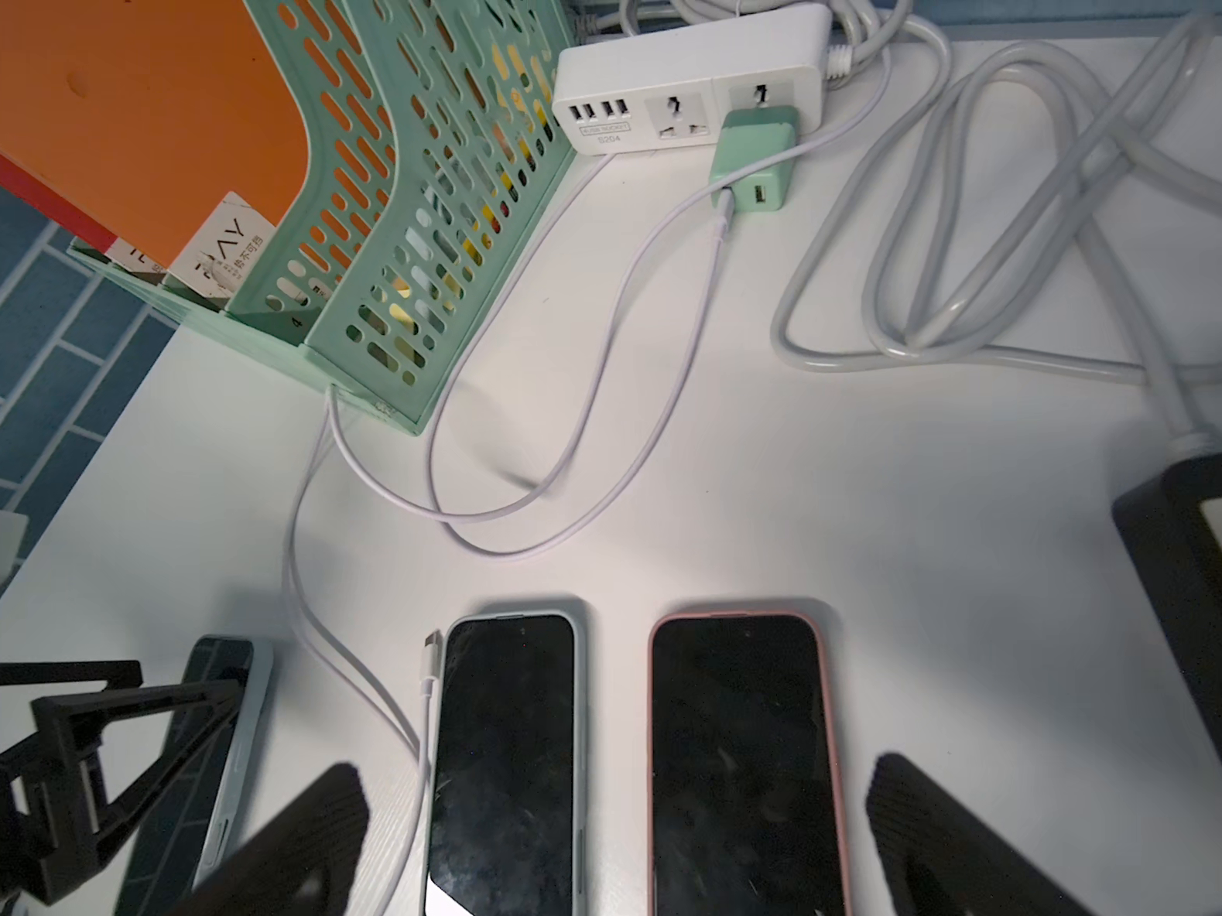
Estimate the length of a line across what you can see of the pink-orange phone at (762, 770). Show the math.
Actual size ≈ 7.1 cm
Edge pixels: (650, 771), (832, 770)
Size in the image = sqrt((832 - 650)^2 + (771 - 770)^2) = 182 px
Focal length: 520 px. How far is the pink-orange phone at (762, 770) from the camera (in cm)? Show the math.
Distance = focal length * actual size / size in the image = 520 * 7.1 / 182 = 20.3 cm
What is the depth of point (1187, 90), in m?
0.242
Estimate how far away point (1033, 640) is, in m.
0.196
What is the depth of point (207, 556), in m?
0.367
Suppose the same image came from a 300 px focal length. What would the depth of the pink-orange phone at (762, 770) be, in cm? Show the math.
Distance = focal length * actual size / size in the image = 300 * 7.1 / 182 = 11.7 cm
